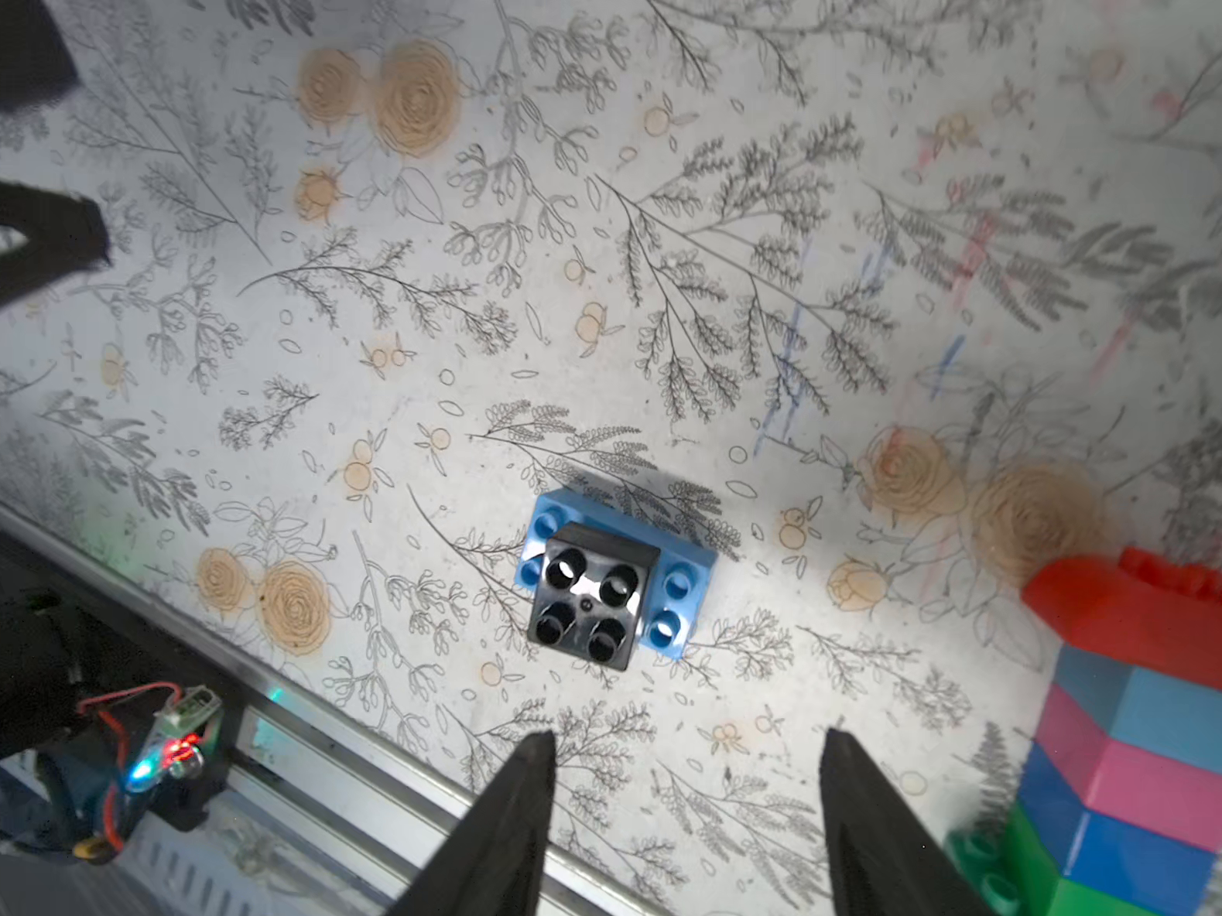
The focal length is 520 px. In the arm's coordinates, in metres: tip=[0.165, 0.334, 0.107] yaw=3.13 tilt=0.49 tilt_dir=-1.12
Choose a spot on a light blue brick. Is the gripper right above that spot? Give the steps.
Light blue brick: at (1171, 717)
Spot straight below the gripper: (748, 609)
Offset right in the picture: about 0.110 m
Offset up in the picture: about -0.009 m
Picture right, in the arm's axes = (cos(yaw), sin(yaw)) = (cos(3.13), sin(3.13)) = (-1.000, 0.012)
Picture up, in the arm's axes = (-sin(yaw), cos(yaw)) = (-0.012, -1.000)
Move = offset right * picture right + offset up * picture up = 0.110 * (-1.000, 0.012) + (-0.009) * (-0.012, -1.000) = (-0.110, 0.010) m
New position = tip + move = (0.165, 0.334) + (-0.110, 0.010) = (0.055, 0.344) m
Length of the move = sqrt((-0.110)^2 + 0.010^2) = 0.110 m
Lined up (within 0.02 m)? 0.110 >= 0.02, so no
